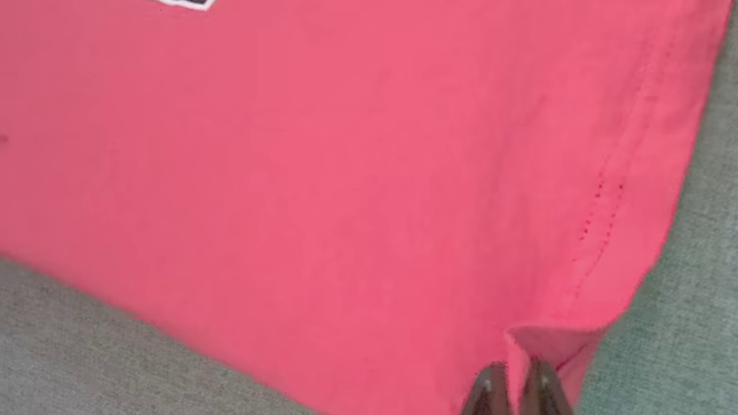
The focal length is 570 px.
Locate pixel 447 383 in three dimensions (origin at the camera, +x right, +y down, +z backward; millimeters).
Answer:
(19, 44, -140)

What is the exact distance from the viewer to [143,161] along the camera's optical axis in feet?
0.636

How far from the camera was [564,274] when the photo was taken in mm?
139

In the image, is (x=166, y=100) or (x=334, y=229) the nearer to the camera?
(x=334, y=229)

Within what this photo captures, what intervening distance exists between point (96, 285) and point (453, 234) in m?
0.106

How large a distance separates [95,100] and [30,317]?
0.084m

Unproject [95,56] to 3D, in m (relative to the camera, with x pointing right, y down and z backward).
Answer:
(-0.082, -0.044, -0.212)

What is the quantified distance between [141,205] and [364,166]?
0.222 ft

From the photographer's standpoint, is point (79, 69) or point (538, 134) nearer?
point (538, 134)

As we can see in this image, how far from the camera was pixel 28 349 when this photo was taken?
0.747 ft

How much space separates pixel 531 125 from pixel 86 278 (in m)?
0.137

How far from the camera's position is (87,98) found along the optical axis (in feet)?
0.679

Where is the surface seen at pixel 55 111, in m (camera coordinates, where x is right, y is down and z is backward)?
(-0.094, -0.027, -0.209)

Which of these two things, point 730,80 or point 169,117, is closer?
point 730,80

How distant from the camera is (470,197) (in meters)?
0.158

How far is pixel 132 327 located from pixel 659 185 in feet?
0.579

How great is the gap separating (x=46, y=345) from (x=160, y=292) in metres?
0.076

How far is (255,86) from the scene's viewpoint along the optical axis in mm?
191

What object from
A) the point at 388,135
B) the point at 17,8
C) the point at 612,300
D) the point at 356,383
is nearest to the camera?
the point at 612,300

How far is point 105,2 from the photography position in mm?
218

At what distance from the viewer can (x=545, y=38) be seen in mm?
169

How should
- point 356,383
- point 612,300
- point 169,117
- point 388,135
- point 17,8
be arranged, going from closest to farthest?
point 612,300 → point 356,383 → point 388,135 → point 169,117 → point 17,8

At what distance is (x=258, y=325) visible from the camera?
16.6 cm
